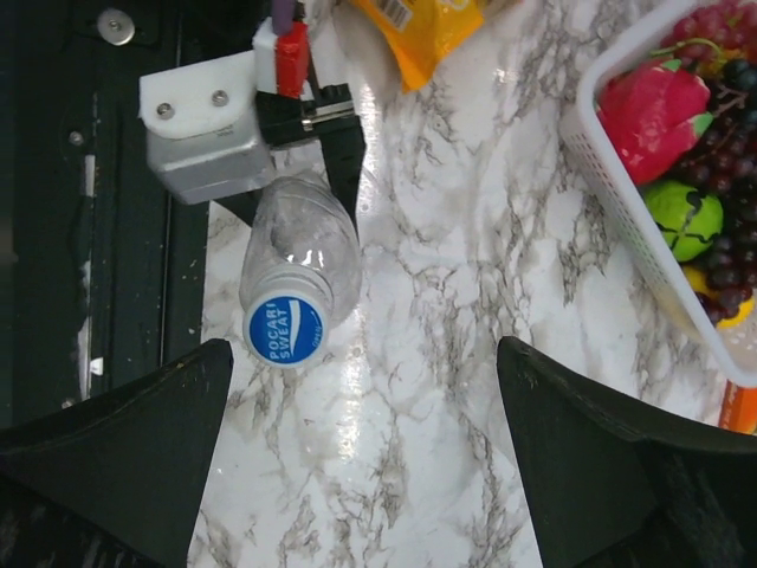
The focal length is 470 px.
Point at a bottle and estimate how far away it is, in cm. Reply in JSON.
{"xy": [301, 271], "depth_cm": 17.1}
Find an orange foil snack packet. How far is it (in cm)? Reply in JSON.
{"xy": [421, 30], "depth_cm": 37.5}
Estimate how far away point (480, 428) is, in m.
0.508
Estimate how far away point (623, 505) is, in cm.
7.1
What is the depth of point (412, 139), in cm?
45.8
